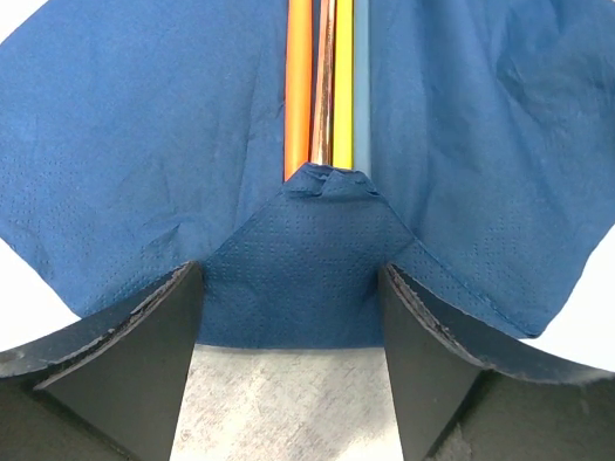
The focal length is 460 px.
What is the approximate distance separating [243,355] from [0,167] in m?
0.102

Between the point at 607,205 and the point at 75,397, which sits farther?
the point at 607,205

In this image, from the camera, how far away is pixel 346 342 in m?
0.153

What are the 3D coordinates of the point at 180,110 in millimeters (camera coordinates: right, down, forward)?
(-43, -41, 156)

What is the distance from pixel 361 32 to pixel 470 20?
0.038 metres

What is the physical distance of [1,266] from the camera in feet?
0.492

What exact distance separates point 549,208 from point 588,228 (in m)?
0.015

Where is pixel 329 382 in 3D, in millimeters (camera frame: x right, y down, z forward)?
(7, 50, 154)

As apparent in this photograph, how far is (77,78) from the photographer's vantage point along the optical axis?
0.509 feet

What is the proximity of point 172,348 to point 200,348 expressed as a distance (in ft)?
0.121

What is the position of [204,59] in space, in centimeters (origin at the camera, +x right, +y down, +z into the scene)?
(-3.6, -5.9, 15.8)

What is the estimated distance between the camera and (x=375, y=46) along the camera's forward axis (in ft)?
0.523

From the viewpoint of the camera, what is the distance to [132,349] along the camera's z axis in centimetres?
9.1

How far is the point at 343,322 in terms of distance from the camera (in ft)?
0.498

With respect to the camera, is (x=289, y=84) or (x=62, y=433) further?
(x=289, y=84)

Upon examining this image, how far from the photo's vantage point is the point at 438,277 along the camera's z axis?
0.151m

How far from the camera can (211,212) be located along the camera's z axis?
0.503 feet

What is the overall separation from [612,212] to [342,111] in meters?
0.097

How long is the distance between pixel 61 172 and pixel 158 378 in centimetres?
8.6

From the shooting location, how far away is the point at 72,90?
0.155m
